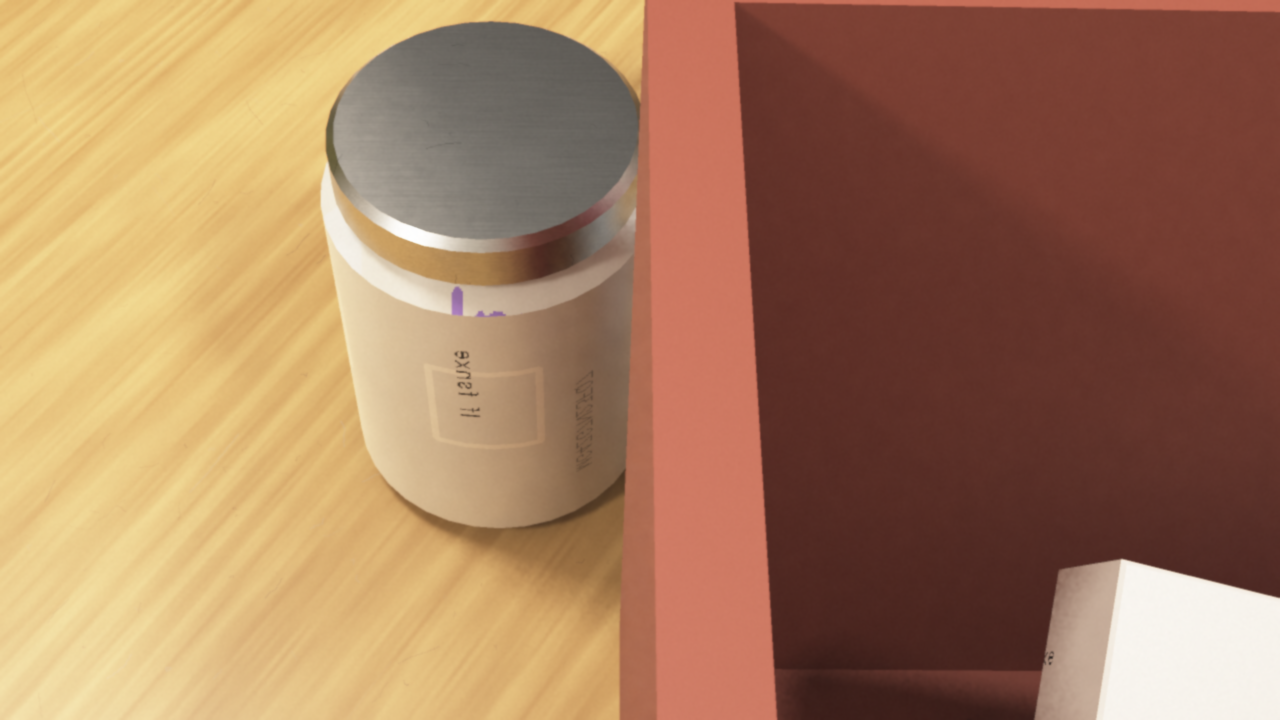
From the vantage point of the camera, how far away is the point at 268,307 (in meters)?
0.49

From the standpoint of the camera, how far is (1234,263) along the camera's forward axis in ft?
0.97

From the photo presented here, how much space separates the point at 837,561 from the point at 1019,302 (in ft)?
0.32

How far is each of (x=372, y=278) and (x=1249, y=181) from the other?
187mm

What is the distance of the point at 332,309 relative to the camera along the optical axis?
0.49 metres

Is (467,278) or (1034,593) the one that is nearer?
(467,278)

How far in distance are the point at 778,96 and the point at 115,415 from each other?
0.882 ft

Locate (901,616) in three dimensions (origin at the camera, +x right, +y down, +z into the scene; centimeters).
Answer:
(6.2, 6.1, 40.0)

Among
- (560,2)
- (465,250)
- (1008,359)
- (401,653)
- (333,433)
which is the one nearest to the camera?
(1008,359)

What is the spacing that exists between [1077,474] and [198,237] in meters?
0.28

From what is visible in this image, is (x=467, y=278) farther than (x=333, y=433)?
No

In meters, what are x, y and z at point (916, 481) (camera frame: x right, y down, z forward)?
(0.058, 0.025, 0.352)

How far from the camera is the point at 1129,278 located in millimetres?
299

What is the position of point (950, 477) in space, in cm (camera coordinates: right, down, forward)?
(6.5, 2.5, 35.1)

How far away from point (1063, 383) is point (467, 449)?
0.501 ft

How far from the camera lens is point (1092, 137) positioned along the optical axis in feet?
0.89

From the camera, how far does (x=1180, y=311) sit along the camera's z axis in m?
0.31

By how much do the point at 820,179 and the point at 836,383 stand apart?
58 mm

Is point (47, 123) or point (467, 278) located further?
point (47, 123)

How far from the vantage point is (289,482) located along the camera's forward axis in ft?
1.49

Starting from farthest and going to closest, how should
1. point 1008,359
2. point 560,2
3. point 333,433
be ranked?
point 560,2, point 333,433, point 1008,359

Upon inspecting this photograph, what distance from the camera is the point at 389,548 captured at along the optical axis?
0.44 m

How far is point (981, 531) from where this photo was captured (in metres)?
0.37
